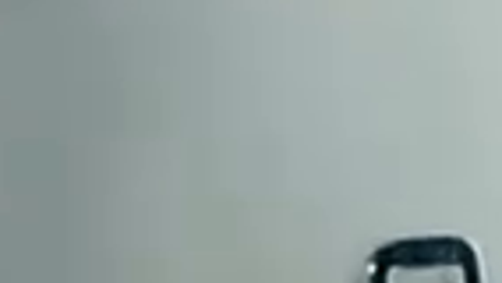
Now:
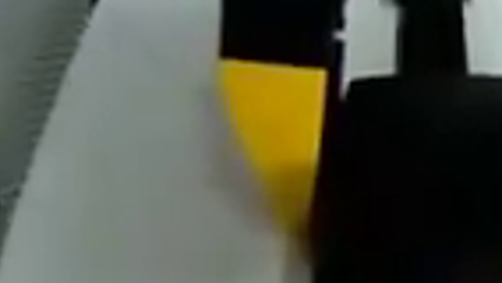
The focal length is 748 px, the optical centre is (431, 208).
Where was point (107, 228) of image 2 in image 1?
out of view
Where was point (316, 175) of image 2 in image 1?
out of view
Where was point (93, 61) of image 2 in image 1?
out of view
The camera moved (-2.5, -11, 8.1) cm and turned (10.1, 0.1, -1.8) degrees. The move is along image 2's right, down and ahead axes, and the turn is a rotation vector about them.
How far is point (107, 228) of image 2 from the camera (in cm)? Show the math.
In image 1: out of view, so can't triangulate
Depth ≈ 16.9 cm
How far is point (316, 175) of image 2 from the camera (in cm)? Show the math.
In image 1: out of view, so can't triangulate
Depth ≈ 15.2 cm
